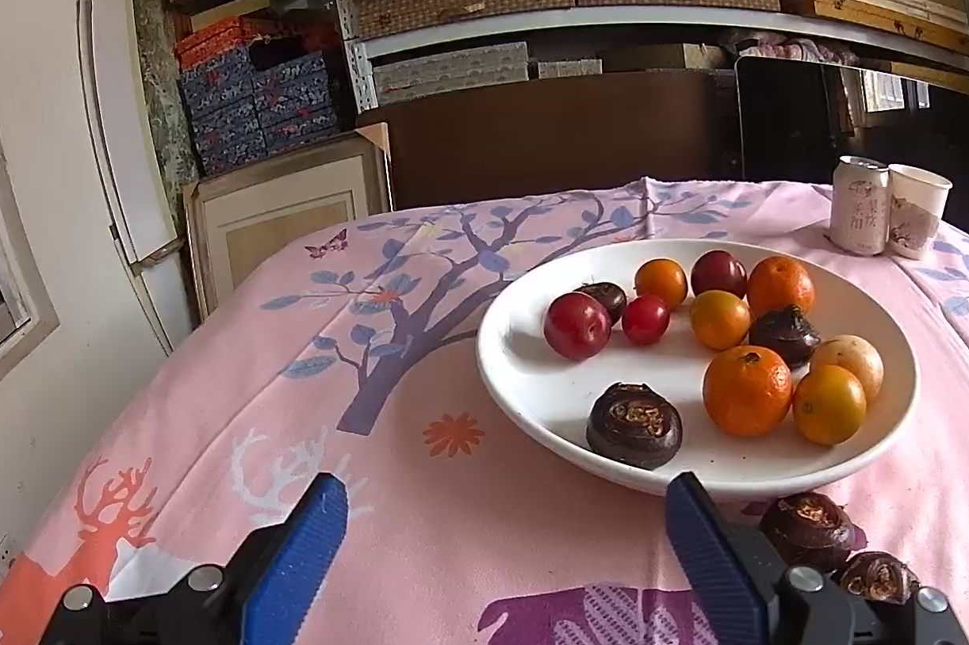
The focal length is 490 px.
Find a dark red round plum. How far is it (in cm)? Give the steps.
Location: (575, 328)
Opposite edges: (552, 302), (600, 349)
Apparent size = sqrt((600 - 552)^2 + (349 - 302)^2) = 67 px
Real size: about 3.8 cm
Depth = focal length * real size / apparent size = 490 * 3.8 / 67 = 27.8 cm
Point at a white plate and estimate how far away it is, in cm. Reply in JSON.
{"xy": [549, 392], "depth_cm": 26.0}
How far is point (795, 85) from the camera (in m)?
0.85
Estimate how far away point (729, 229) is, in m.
0.45
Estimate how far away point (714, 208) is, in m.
0.49
